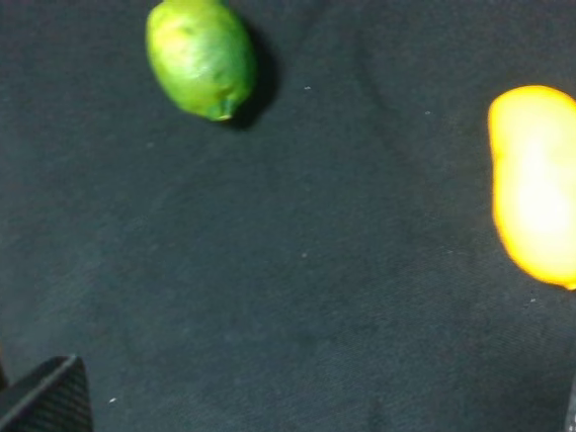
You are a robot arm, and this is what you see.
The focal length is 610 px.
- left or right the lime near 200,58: left
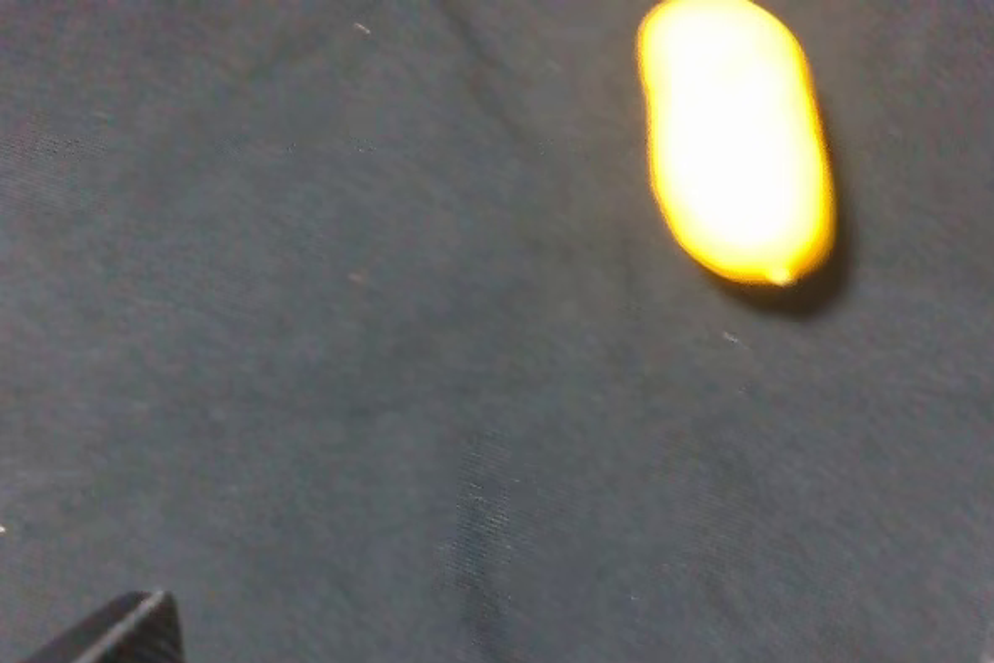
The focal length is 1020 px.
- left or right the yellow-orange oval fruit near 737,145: right
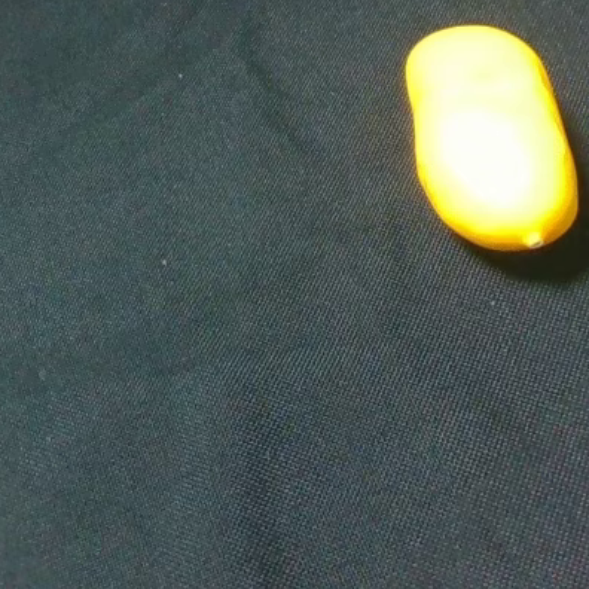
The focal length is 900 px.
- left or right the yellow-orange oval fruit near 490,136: right
